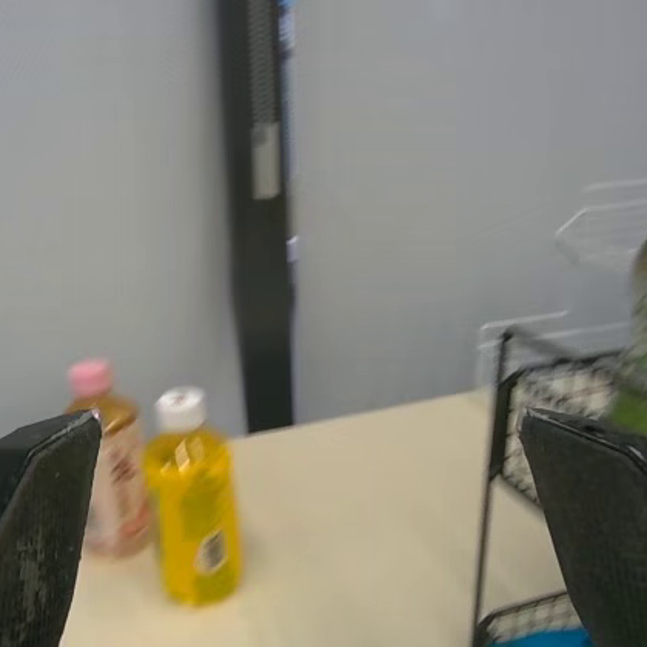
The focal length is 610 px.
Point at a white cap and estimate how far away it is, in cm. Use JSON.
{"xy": [182, 412], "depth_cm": 39.9}
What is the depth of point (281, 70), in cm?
62.9
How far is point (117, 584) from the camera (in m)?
0.447
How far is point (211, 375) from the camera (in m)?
0.769
